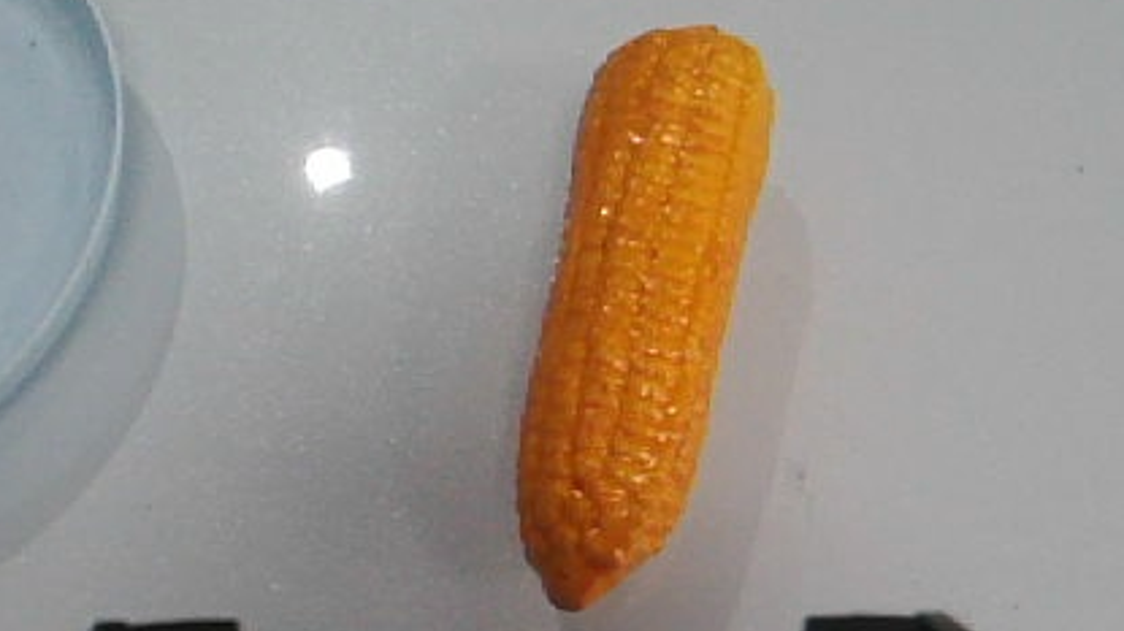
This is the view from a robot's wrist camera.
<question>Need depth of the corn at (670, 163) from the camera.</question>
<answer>Approx. 28.8 cm</answer>
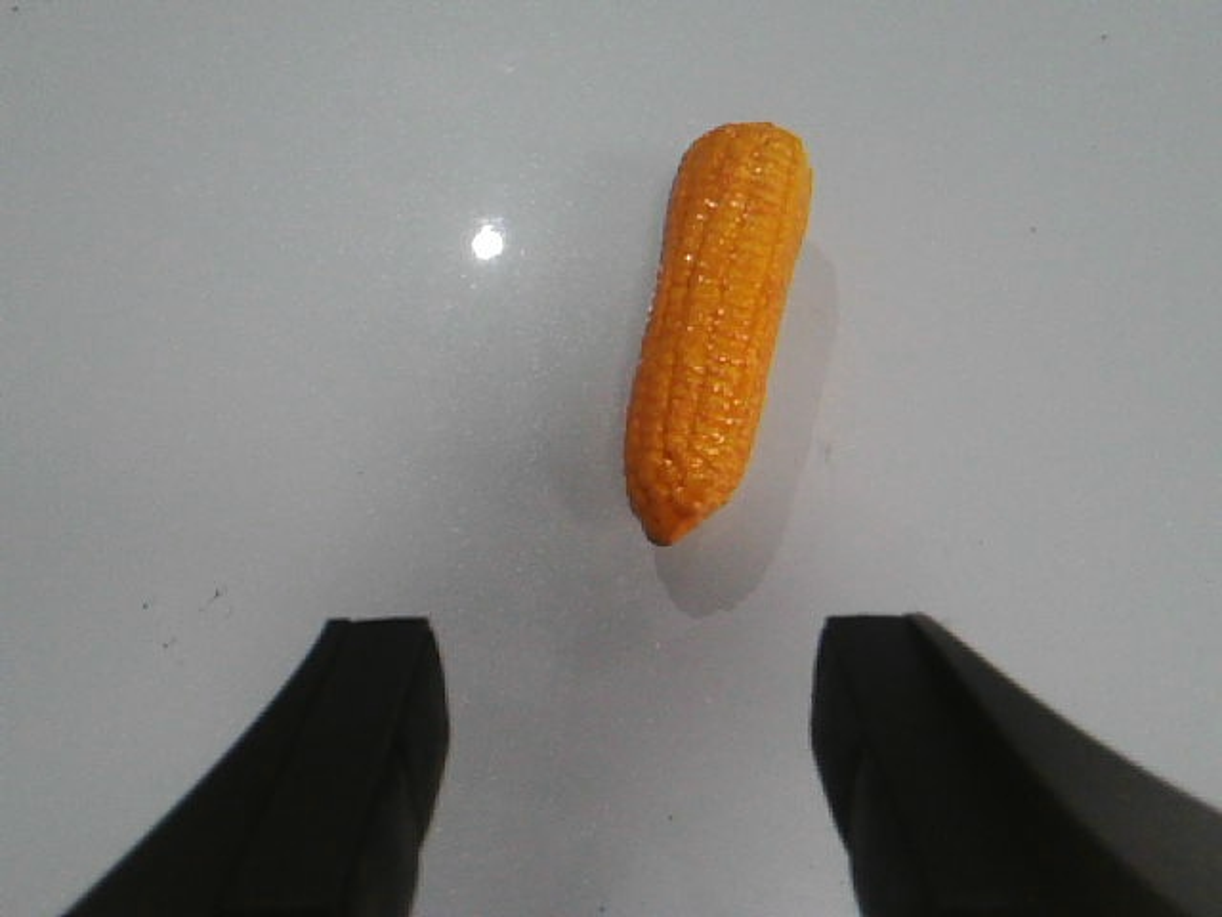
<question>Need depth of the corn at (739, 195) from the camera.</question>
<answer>Approx. 28.1 cm</answer>
